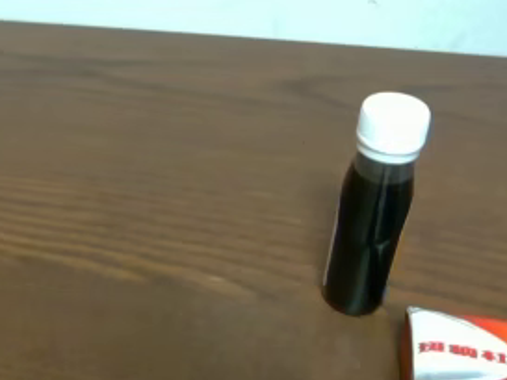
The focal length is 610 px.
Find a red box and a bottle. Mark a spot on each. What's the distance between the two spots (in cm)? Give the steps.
Red box: pixel (468, 353), depth ≈ 25.7 cm
Bottle: pixel (394, 114), depth ≈ 25.3 cm
Offset across the image ≈ 10.7 cm
Depth offset = 25.7 − 25.3 = 0.4 cm
Distance = √(offset across the image² + depth offset²) = √(10.7² + 0.4²) = 10.7 cm
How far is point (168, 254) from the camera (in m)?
0.35
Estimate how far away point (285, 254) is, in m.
0.35
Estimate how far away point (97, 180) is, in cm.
41.3
